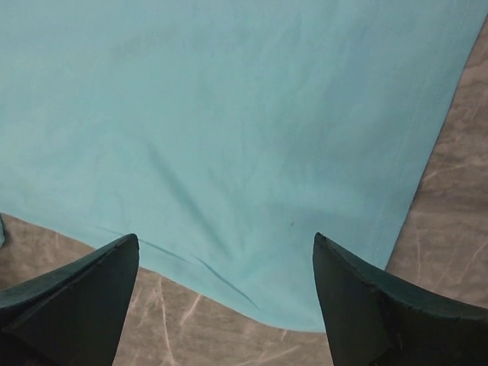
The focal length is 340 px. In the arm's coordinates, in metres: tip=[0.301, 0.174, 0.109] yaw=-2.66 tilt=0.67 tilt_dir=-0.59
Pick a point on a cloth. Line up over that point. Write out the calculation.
Cloth: pixel (212, 111)
Where the gripper would land: (278, 191)
Offset right in the picture: about -0.050 m
Offset up in the picture: about 0.054 m
Picture right, in the arm's axes = (cos(yaw), sin(yaw)) = (cos(-2.66), sin(-2.66)) = (-0.886, -0.463)
Picture up, in the arm's axes = (-sin(yaw), cos(yaw)) = (0.463, -0.886)
Move = offset right * picture right + offset up * picture up = -0.050 * (-0.886, -0.463) + 0.054 * (0.463, -0.886) = (0.069, -0.025) m
Goal = tip + move = (0.301, 0.174) + (0.069, -0.025) = (0.370, 0.149) m
Length of the move = sqrt(0.069^2 + (-0.025)^2) = 0.073 m
Already lined up (within 0.02 m)? 0.073 >= 0.02, so no
